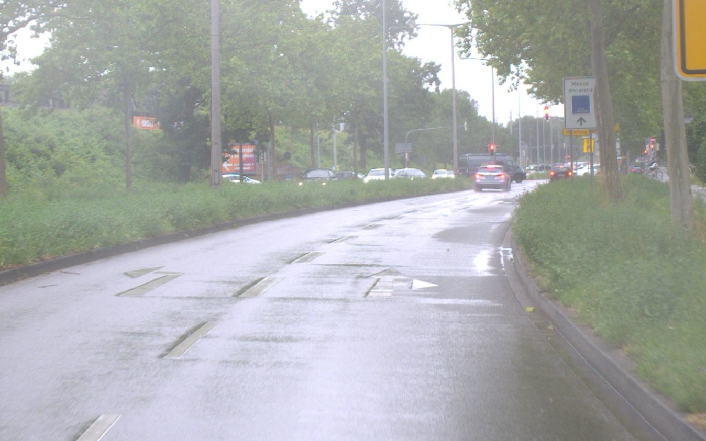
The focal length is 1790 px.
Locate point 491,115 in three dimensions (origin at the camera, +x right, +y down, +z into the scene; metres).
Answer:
(1.30, -0.97, 16.84)

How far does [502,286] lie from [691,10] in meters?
3.06

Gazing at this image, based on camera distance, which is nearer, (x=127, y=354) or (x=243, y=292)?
(x=127, y=354)

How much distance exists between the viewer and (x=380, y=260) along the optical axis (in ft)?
55.7

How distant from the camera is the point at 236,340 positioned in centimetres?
1471

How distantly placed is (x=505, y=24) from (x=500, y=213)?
1.75 metres

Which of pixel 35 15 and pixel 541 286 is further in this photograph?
pixel 35 15

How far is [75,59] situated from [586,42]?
2052 inches

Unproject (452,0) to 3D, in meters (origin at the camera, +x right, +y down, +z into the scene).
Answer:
(0.92, -2.03, 16.71)

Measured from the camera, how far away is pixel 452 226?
16.8 metres

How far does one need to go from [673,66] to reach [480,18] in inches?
72.4

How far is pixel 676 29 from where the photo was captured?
654 inches

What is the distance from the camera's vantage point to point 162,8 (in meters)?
66.0

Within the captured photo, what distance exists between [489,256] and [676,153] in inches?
77.1

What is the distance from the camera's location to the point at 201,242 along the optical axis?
30.0 metres

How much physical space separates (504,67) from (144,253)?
35.9ft

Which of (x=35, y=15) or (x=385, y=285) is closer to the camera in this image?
(x=385, y=285)

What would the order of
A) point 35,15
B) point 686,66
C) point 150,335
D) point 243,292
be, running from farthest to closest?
point 35,15, point 243,292, point 686,66, point 150,335

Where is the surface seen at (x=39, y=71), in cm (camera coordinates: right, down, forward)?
(-1218, -577, 6931)

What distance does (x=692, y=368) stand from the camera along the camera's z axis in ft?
31.5

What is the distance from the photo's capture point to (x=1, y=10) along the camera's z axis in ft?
175

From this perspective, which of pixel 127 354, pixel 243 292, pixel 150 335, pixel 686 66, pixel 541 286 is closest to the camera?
pixel 127 354

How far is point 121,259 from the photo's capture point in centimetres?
2501
